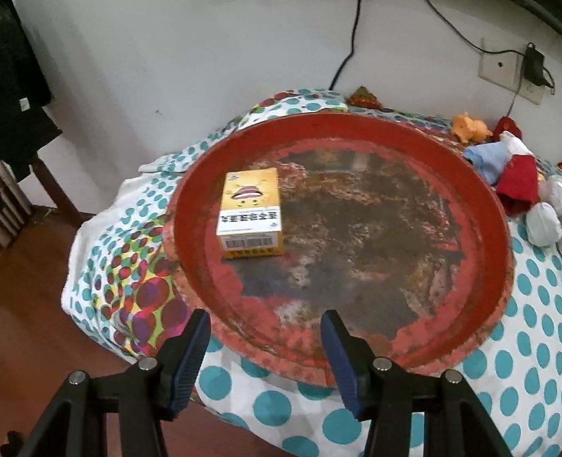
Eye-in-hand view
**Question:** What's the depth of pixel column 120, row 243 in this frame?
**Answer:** 377 mm

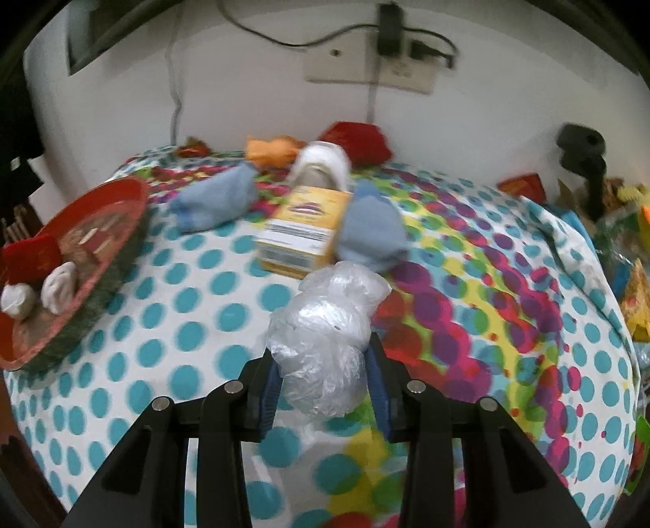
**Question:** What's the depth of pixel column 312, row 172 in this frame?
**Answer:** 218 mm

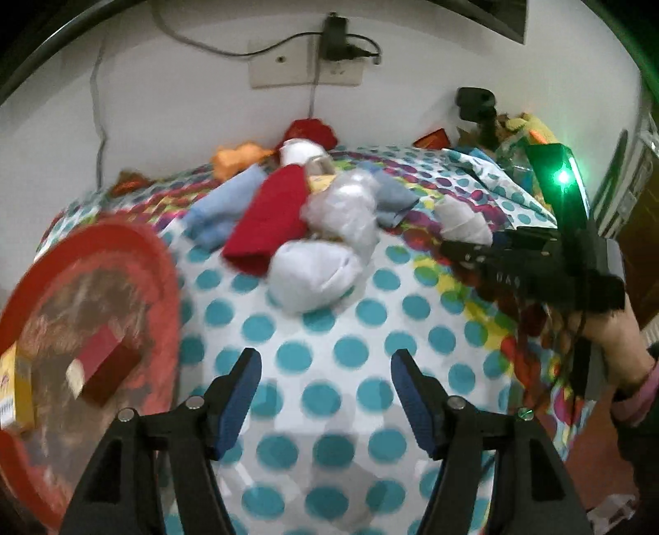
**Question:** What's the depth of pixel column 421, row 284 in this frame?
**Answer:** 208 mm

